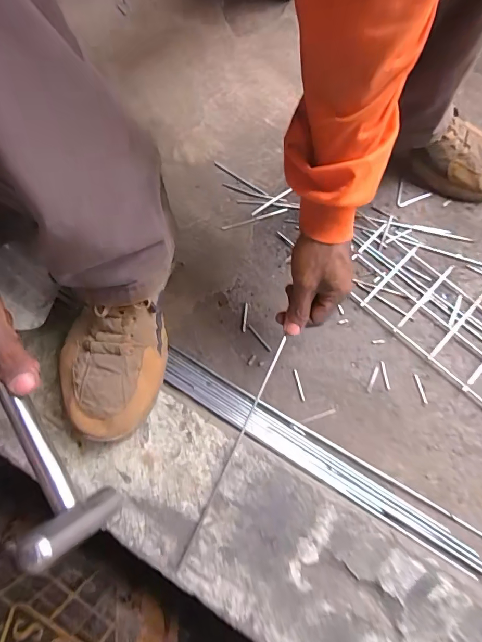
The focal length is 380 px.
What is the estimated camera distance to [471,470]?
0.464 m

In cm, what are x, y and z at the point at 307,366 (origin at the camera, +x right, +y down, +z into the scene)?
(8.9, 6.1, 50.8)

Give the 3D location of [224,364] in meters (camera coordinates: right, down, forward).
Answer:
(-0.022, 0.059, 0.511)

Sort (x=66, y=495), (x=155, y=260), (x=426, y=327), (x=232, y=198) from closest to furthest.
1. (x=66, y=495)
2. (x=155, y=260)
3. (x=426, y=327)
4. (x=232, y=198)

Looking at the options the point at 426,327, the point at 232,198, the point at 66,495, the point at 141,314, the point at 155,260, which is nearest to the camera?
the point at 66,495

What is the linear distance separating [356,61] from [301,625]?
0.460m

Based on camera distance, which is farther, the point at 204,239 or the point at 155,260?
the point at 204,239

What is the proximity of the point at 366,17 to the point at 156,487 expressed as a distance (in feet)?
1.396

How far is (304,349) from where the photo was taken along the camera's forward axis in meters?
0.513

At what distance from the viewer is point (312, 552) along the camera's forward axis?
356 millimetres

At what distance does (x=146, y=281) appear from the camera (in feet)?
1.122

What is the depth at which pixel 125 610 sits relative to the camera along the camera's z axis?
0.403 m

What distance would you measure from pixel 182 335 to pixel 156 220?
21.8cm

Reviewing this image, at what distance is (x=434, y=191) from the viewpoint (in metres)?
0.571

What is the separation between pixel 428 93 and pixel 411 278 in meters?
0.230

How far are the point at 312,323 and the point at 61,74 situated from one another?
31.1 cm

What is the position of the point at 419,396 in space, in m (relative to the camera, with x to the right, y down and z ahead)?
(0.233, 0.098, 0.494)

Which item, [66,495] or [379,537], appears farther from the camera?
[379,537]

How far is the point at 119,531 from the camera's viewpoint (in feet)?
1.214

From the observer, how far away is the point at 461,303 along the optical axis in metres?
0.528

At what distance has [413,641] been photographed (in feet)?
1.086

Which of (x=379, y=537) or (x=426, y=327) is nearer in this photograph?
(x=379, y=537)

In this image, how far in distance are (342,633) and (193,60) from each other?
856 millimetres
